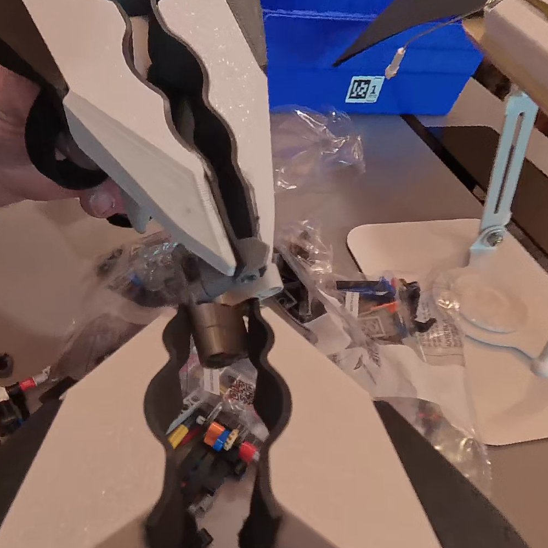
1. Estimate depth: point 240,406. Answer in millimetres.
About 242mm.
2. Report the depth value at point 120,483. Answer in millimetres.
66mm or so.
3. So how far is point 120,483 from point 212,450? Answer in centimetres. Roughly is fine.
approx 19cm
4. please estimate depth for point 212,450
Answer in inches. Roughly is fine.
9in.
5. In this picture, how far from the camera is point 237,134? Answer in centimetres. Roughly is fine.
Somewhere near 13cm.
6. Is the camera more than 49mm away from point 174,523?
yep
